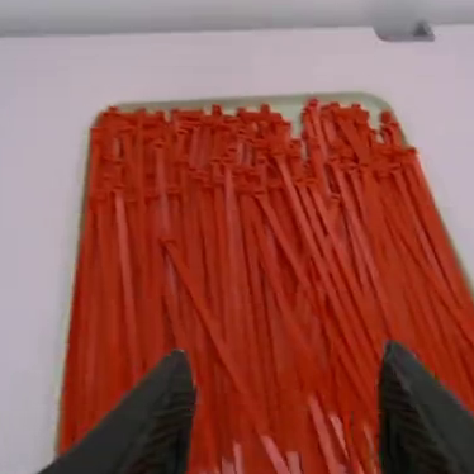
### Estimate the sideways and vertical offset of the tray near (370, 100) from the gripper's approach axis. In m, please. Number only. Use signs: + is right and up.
(0.080, -0.052)

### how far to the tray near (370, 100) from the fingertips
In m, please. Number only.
0.388

